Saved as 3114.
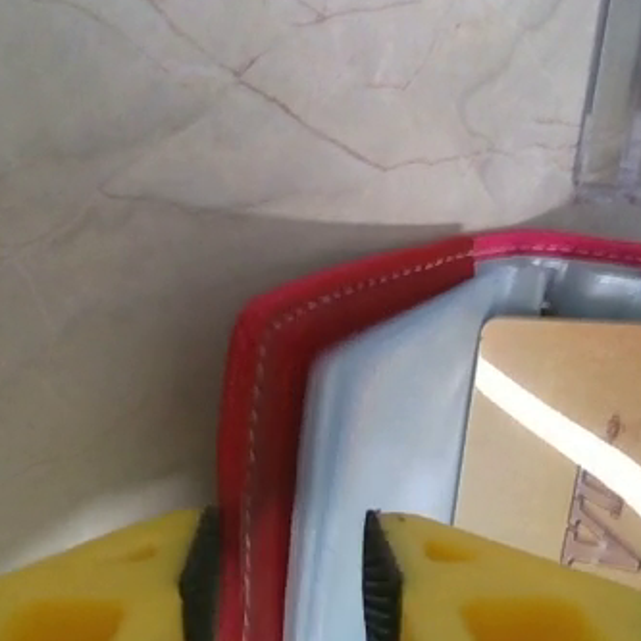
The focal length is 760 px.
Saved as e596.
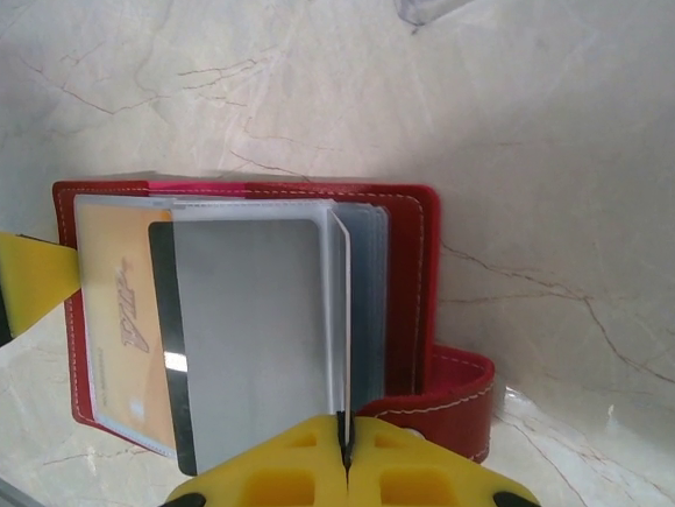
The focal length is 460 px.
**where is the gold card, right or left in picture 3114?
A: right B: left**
A

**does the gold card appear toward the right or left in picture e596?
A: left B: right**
A

